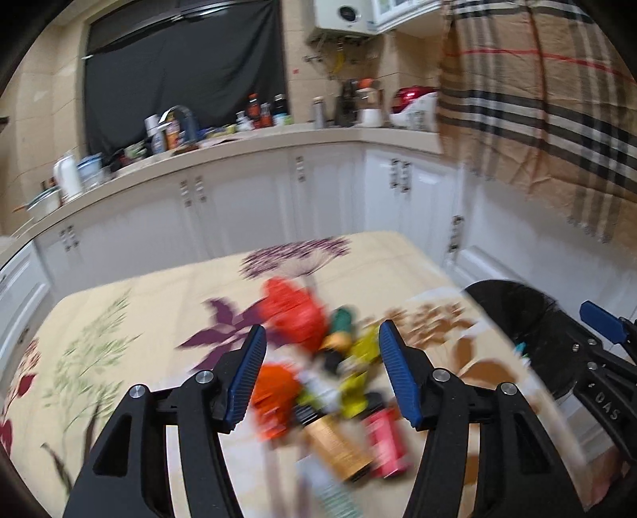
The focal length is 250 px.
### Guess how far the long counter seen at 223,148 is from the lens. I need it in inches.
Around 33.9 inches.

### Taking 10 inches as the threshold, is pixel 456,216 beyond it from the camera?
yes

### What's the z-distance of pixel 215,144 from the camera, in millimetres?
940 millimetres from the camera.

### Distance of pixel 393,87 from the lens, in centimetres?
About 112.5 centimetres.

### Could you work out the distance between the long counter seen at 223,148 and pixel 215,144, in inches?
About 5.3 inches apart.

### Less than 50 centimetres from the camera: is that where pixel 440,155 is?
no

